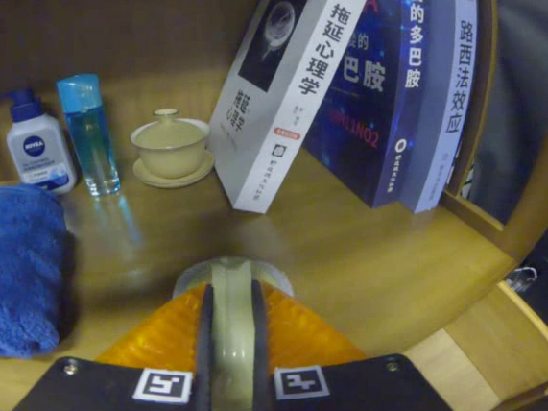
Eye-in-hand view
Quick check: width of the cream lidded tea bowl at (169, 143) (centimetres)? I'd put it at 7.0 centimetres.
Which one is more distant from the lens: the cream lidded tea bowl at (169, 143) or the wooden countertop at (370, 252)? Probably the cream lidded tea bowl.
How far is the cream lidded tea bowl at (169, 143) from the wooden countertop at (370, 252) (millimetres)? It comes to 207 millimetres.
